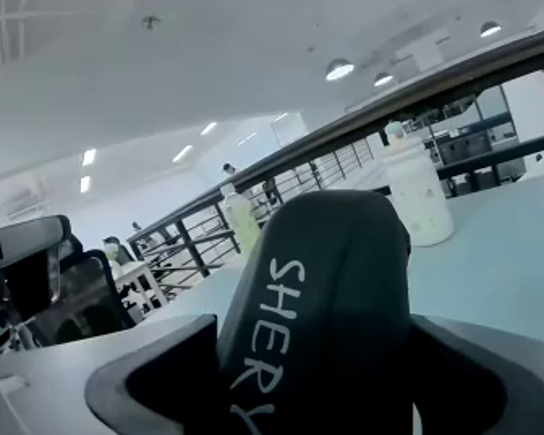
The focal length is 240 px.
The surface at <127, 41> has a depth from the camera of 8.3 ft.
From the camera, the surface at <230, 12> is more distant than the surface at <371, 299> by 8.9 ft.
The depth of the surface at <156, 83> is 10.5 ft.
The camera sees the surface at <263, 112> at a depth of 16.1 ft.
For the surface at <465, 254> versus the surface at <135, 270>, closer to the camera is the surface at <465, 254>.
